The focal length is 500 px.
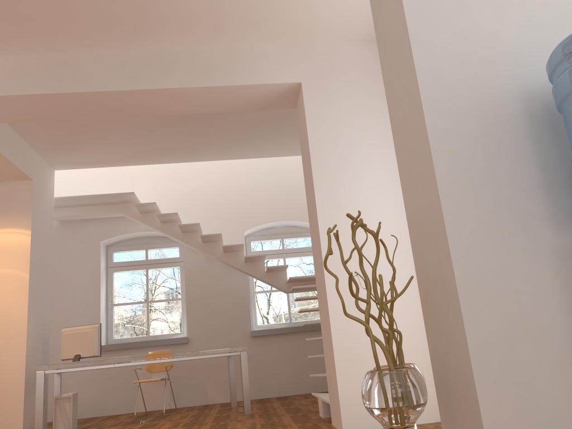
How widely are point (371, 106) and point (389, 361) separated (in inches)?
131

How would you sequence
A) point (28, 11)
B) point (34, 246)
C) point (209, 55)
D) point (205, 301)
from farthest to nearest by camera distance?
point (205, 301) > point (34, 246) > point (209, 55) > point (28, 11)

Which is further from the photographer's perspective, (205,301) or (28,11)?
(205,301)

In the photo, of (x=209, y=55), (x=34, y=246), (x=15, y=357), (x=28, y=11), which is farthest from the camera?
(x=34, y=246)

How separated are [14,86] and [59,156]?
2324mm

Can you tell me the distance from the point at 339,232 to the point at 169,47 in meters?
2.28

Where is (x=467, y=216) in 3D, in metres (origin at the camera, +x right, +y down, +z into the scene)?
(0.61, 0.01, 1.67)

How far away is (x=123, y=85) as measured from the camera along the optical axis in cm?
439

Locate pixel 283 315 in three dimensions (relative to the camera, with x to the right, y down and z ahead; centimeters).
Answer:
(-5, 203, 991)

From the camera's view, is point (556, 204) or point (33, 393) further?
point (33, 393)

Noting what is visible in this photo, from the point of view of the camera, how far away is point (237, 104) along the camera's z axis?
4.83 metres

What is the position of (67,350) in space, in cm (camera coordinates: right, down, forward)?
(-254, 158, 576)

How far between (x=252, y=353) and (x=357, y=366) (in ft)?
13.2

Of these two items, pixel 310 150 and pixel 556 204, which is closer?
pixel 556 204

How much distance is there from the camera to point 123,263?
8.19m

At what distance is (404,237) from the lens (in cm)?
421

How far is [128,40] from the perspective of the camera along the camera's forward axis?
4352 millimetres

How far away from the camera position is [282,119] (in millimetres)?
6107

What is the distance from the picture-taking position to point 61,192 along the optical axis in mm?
8100

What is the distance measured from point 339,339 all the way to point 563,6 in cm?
276

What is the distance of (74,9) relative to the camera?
3.91 meters

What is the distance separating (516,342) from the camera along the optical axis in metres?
1.57

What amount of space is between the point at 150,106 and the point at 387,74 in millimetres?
3131
